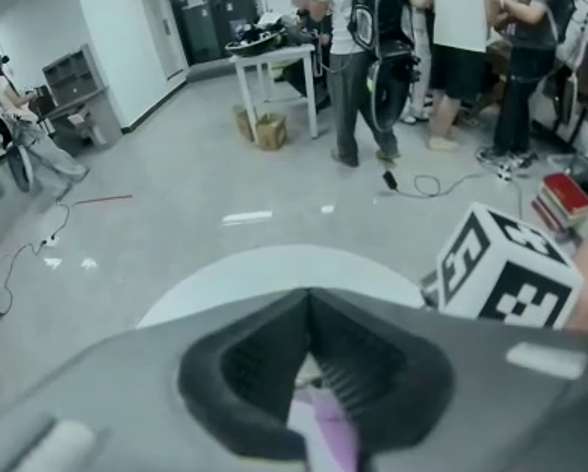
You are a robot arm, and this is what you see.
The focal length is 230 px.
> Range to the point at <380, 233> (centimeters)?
About 123.7cm.
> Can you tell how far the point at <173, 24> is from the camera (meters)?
About 3.049m.
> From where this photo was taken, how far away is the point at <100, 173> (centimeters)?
About 203.1cm.
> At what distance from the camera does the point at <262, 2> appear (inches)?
About 81.9in.
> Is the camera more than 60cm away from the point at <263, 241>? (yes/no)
Yes.
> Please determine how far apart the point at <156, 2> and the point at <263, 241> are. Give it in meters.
About 4.887m.
